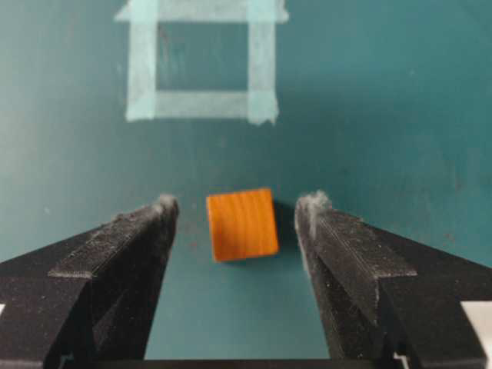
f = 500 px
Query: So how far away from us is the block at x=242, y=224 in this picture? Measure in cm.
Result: 18.5 cm
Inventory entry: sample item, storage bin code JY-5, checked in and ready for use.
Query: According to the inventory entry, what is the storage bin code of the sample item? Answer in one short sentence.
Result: The storage bin code is JY-5.
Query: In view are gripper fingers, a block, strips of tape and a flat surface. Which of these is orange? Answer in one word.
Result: Block
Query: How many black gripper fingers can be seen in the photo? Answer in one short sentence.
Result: There are two black gripper fingers.
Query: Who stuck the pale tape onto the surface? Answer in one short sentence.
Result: The photo can't show who put the tape there.
